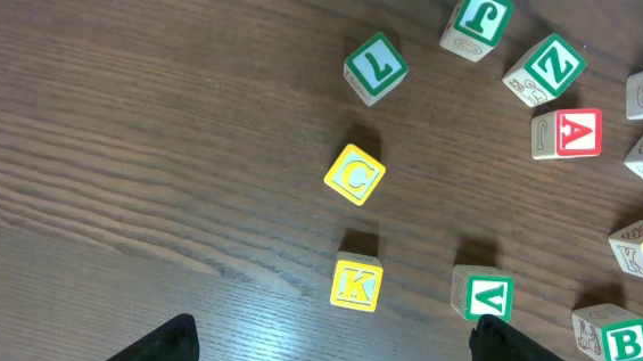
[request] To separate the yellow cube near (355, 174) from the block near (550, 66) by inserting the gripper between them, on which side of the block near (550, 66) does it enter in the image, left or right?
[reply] left
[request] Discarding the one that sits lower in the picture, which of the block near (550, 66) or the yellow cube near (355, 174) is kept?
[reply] the block
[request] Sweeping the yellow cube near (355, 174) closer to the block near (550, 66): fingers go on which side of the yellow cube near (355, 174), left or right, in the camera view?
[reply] left
